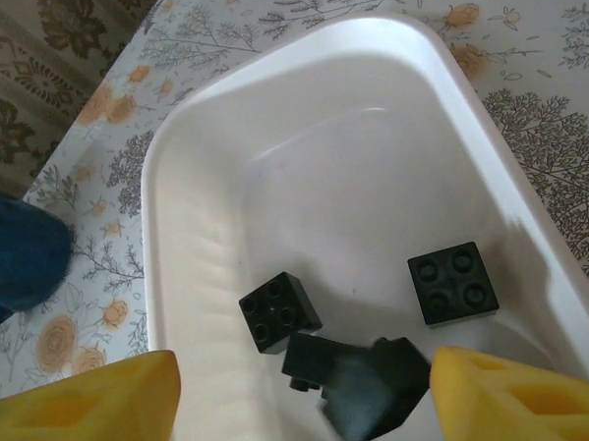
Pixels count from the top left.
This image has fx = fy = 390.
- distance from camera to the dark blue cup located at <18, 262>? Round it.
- 27 centimetres
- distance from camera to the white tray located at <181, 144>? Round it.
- 22 centimetres
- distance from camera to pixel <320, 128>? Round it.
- 25 centimetres
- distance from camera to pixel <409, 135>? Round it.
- 22 centimetres
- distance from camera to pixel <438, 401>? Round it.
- 9 centimetres
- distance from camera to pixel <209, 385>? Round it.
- 18 centimetres
